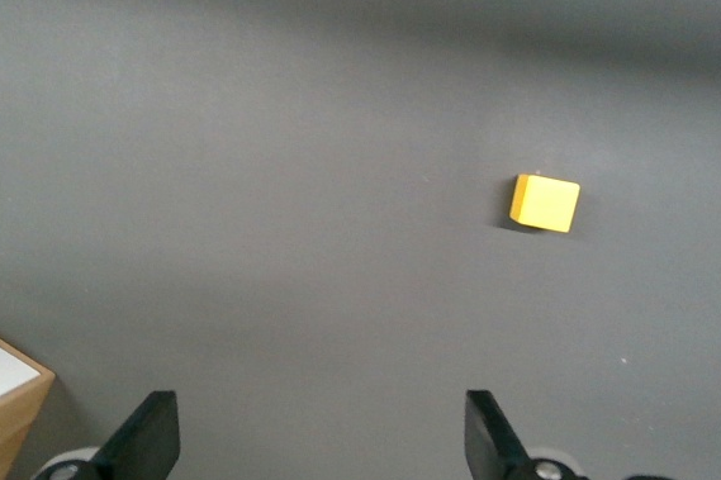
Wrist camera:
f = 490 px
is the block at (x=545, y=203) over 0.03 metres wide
yes
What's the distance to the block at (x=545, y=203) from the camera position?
I'd say 487 millimetres.
